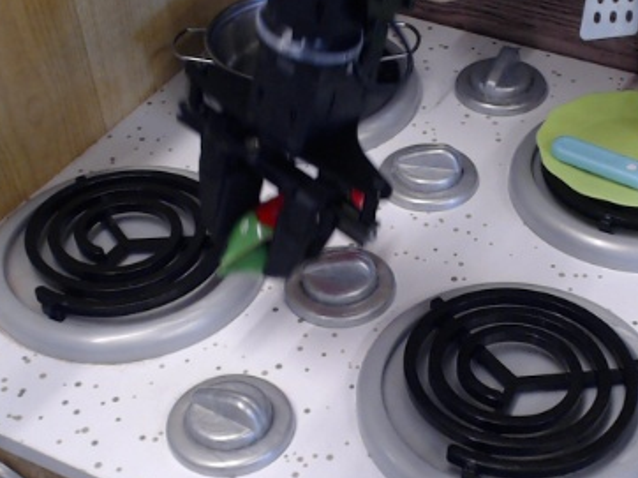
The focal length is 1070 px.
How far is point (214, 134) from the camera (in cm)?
43.4
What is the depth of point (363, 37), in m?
0.41
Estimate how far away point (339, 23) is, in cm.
38.3
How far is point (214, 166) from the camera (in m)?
0.44
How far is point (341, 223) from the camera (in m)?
0.43
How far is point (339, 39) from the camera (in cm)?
39.1
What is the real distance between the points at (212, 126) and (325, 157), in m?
0.05
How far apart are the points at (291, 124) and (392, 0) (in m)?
0.06
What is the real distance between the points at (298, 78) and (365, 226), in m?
0.06
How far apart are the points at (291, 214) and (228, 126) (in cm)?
4.6
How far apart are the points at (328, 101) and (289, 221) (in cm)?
5.1
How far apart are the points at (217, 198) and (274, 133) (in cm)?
5.2
